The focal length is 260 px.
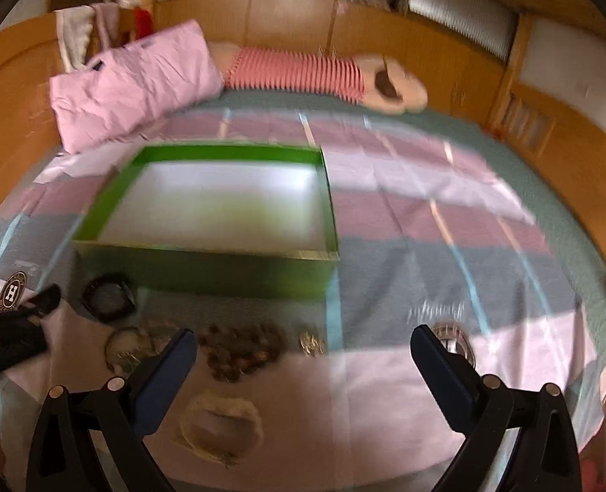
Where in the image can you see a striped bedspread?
(434, 234)

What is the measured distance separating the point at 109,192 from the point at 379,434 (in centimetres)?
39.6

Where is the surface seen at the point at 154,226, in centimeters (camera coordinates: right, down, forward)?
(-20.0, -2.8, 30.6)

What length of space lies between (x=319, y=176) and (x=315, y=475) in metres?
0.363

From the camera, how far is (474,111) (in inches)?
43.79

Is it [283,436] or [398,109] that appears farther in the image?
[398,109]

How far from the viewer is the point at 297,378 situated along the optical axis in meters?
0.206

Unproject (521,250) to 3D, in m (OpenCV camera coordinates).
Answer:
(0.439, 0.003, 0.378)

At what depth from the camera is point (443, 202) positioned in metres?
0.433

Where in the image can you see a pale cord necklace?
[221, 426]

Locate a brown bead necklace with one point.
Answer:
(242, 351)

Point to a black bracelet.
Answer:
(109, 299)

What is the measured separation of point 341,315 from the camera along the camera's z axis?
0.255 m

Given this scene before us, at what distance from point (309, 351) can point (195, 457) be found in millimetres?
146

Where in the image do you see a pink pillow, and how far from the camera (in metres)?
(134, 93), 0.463 metres

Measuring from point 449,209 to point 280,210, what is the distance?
0.312m

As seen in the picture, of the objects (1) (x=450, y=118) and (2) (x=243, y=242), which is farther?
(1) (x=450, y=118)

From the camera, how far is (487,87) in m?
0.983

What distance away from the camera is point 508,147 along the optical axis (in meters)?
1.023

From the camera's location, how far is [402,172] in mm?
487

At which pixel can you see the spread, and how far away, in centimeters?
[450,339], 24.3 centimeters

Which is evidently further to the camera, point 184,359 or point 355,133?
point 355,133

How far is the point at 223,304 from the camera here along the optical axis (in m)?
0.248
